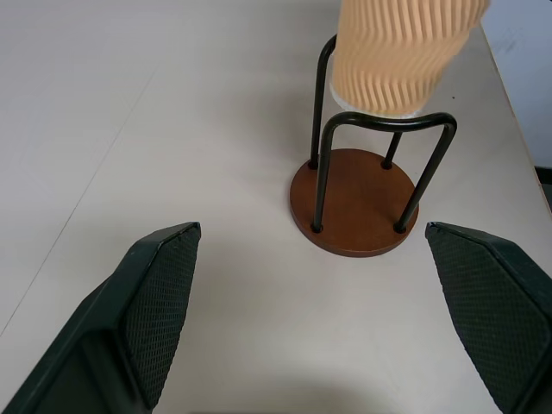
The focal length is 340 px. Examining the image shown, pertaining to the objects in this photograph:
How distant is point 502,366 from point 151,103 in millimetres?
377

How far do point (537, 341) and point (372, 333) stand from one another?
0.589ft

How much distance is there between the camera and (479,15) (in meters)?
0.144

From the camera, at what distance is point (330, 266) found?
0.257 m

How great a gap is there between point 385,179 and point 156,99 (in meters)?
0.256

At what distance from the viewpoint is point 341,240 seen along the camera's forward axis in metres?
0.258

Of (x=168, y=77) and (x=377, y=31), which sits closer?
(x=377, y=31)

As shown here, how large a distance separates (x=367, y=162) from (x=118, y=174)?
22.7 centimetres

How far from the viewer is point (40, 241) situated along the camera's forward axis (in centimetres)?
27.7

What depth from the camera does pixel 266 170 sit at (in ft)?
1.014

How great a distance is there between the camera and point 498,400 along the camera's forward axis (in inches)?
2.77

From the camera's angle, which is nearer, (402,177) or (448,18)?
(448,18)

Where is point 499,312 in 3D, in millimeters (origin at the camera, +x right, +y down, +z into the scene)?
(47, 22, 70)

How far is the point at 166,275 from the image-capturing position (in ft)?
0.254

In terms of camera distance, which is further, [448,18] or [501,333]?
[448,18]

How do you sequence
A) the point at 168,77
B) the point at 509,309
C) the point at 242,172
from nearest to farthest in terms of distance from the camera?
1. the point at 509,309
2. the point at 242,172
3. the point at 168,77

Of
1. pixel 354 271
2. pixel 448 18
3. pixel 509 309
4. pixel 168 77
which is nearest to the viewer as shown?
pixel 509 309

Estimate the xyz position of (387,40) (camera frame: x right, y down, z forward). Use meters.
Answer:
(0.050, -0.076, 0.152)

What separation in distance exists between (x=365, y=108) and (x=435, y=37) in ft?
0.162

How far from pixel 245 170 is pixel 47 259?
0.581 ft

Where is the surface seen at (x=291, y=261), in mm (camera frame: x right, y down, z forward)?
(11, 40, 258)

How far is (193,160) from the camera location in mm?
317

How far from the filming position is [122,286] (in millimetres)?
65
